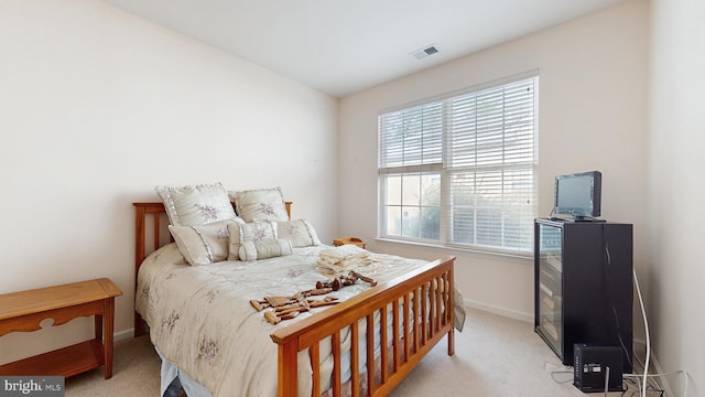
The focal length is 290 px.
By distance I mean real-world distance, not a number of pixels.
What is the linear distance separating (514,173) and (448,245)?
0.99 m

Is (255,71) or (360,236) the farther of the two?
(360,236)

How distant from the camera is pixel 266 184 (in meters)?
3.36

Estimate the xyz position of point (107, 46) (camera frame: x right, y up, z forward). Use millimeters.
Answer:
(-1899, 1173, 2262)

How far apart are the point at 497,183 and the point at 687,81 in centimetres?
150

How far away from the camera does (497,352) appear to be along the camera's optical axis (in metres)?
2.17

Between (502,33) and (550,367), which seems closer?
(550,367)

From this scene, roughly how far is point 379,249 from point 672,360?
2637 mm

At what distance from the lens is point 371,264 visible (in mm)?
2127

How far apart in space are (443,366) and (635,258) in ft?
5.55

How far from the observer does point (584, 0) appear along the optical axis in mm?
2195

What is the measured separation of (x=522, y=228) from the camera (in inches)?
108

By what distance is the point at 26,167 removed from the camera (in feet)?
6.39

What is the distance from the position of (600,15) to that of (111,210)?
4.17 meters

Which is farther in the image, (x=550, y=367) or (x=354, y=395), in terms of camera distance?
(x=550, y=367)

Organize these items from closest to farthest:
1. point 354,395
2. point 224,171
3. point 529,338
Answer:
point 354,395
point 529,338
point 224,171

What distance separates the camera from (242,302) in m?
1.40

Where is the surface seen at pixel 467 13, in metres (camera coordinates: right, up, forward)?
(0.92, 1.48, 2.34)

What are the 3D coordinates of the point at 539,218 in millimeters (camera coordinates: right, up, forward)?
(1515, -165, 2369)

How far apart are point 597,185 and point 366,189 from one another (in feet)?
8.26

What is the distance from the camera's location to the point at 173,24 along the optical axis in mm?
2539

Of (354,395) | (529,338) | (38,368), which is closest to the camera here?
(354,395)

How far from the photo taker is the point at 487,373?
1913mm
